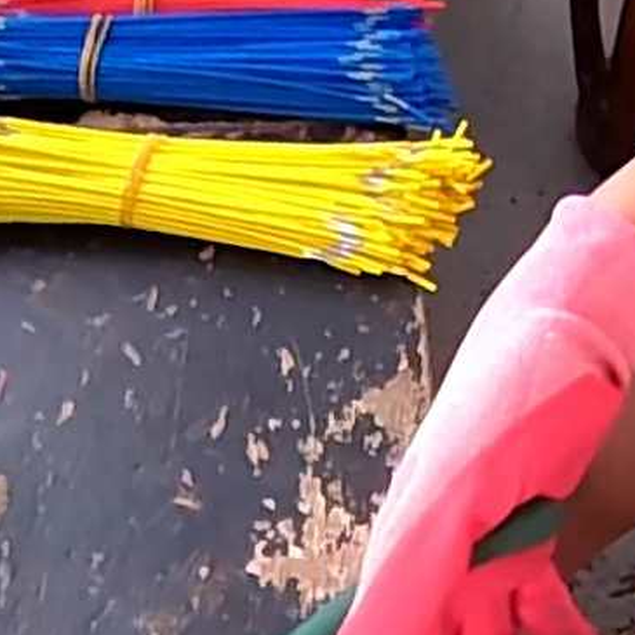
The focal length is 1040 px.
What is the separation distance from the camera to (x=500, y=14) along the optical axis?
1.446 metres

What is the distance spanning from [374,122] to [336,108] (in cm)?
1.9

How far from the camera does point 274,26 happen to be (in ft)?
1.713

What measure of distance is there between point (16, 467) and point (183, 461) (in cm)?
6.2

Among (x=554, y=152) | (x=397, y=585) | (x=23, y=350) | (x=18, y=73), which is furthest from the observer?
(x=554, y=152)

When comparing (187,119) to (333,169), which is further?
(187,119)

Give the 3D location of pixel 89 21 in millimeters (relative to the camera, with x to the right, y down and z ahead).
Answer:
(-109, -144, 525)

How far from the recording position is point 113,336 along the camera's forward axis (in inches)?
17.21

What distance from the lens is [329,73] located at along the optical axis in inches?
19.66

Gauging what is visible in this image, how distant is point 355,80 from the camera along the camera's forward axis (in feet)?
1.633

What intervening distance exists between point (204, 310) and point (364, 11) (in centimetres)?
18.9

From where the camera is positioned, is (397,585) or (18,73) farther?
(18,73)

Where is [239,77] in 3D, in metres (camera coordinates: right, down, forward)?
(-0.036, -0.114, 0.504)

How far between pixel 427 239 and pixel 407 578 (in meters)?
0.227

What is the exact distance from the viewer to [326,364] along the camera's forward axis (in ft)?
1.365

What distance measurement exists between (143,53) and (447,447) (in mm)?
322

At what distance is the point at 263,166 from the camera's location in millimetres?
458

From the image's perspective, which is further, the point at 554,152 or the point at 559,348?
the point at 554,152

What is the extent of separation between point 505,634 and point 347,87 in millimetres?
281

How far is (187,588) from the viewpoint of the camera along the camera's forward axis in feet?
1.195

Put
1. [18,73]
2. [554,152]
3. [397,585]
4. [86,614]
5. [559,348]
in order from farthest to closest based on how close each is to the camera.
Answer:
[554,152], [18,73], [86,614], [559,348], [397,585]

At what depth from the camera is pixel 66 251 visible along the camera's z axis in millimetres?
470

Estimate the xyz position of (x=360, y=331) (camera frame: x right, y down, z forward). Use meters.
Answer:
(0.018, 0.006, 0.425)
